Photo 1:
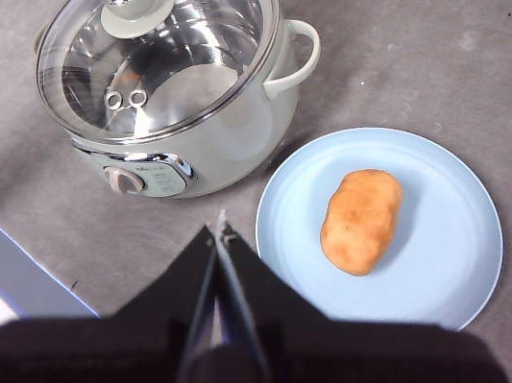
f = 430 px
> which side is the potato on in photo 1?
right
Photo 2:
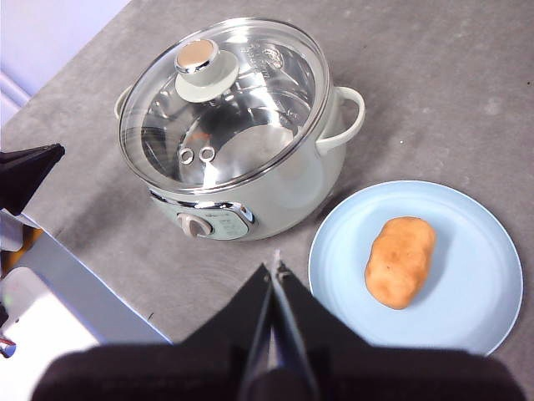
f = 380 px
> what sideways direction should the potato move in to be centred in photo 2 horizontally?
left
